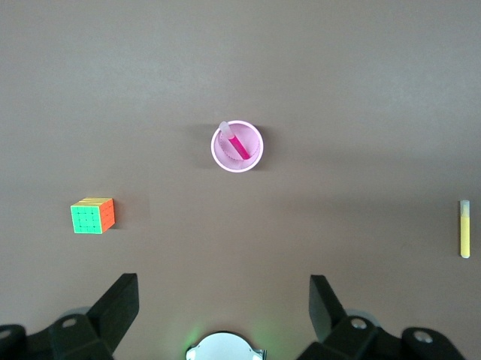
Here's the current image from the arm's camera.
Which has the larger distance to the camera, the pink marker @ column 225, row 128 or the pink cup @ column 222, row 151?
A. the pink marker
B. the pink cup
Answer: B.
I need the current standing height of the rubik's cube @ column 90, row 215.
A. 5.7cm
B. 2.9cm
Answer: A.
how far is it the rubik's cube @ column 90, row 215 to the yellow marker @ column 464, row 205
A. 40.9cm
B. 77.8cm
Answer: B.
